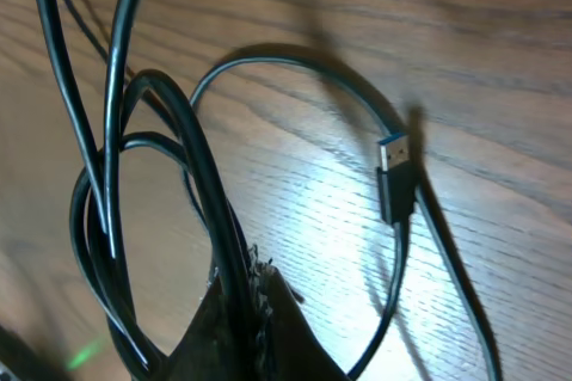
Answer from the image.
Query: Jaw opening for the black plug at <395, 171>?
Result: 1.8cm
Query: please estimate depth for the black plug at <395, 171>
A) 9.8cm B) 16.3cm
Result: B)
